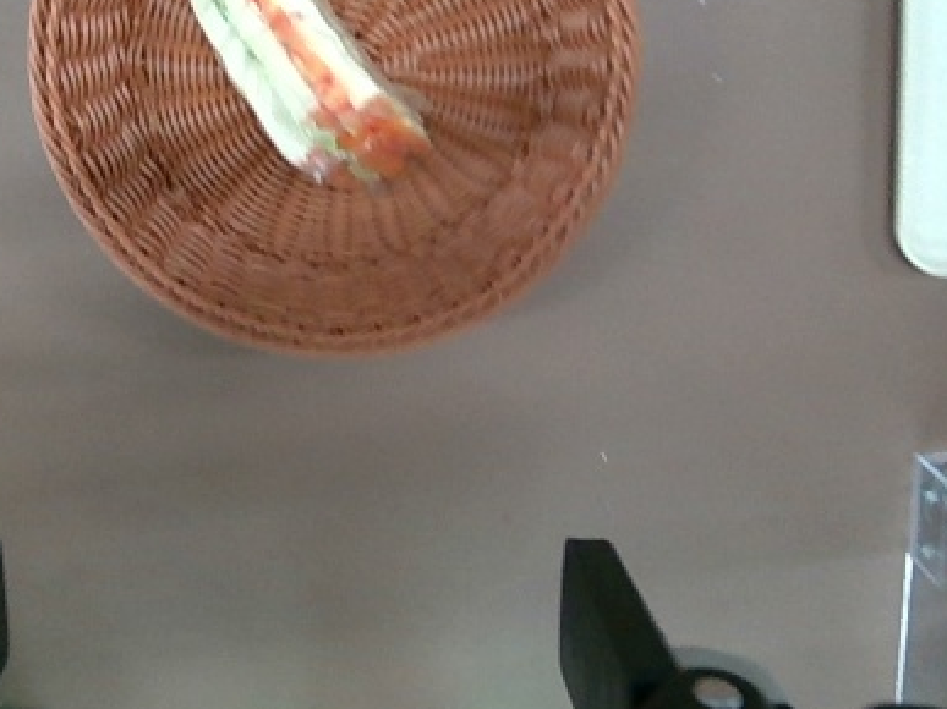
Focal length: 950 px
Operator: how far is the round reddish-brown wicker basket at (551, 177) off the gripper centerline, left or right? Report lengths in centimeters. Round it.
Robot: Right by 11 cm.
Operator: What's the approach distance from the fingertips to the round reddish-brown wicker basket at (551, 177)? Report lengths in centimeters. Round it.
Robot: About 34 cm.
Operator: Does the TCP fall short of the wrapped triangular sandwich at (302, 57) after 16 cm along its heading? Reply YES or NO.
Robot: YES.
